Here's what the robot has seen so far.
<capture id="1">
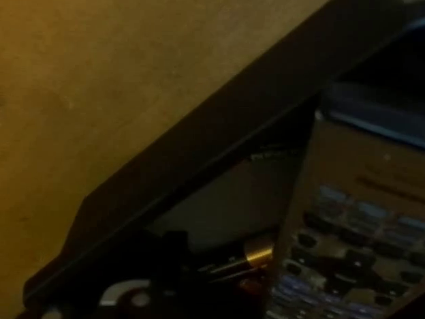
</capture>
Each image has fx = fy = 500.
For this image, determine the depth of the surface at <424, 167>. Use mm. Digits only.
97
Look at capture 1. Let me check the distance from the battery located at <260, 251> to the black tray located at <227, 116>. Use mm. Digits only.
86
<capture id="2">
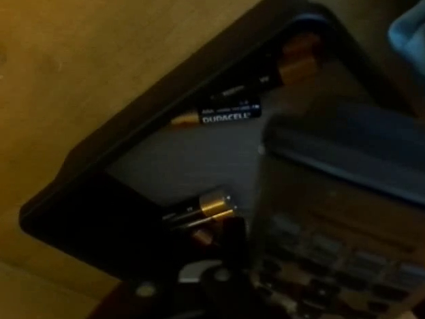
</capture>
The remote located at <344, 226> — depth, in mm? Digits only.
99
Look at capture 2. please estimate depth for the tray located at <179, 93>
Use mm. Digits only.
187
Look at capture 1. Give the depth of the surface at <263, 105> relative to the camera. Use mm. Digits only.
131
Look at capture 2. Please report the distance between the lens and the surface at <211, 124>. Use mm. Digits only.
239
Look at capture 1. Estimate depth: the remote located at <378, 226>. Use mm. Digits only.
121
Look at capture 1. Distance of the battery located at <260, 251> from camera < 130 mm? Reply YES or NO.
NO.
